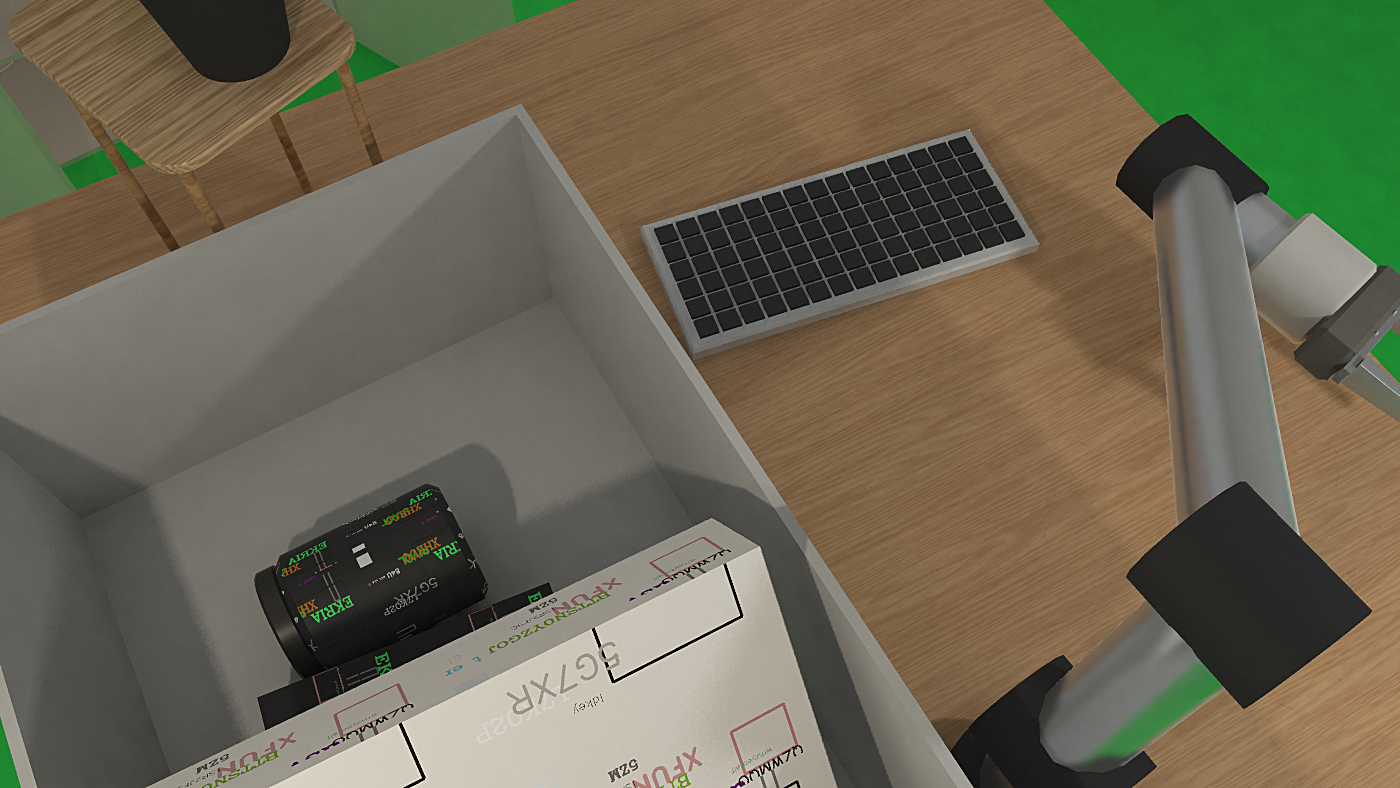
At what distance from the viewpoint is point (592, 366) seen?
95.7 cm

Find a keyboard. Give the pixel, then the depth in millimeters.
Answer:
[834, 242], 996 millimeters

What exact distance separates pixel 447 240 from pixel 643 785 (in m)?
0.425

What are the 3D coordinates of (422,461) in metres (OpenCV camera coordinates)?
(-0.208, 0.051, 0.918)

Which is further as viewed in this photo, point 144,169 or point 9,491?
point 144,169

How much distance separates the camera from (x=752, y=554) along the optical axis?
0.608m

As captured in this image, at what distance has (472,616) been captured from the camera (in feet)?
2.623

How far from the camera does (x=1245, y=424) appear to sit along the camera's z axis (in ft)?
2.009

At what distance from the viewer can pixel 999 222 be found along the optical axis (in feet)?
3.299

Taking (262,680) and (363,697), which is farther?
(262,680)

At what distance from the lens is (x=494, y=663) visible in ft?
1.891

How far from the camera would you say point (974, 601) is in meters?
0.866

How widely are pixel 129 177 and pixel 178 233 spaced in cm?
14.1

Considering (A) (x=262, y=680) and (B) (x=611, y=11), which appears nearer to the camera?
(A) (x=262, y=680)

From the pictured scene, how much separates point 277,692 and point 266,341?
23.9cm

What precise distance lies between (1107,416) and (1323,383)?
0.570ft

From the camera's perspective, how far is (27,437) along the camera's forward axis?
0.800 metres

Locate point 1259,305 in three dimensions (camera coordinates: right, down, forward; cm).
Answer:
(38.5, -6.1, 84.3)
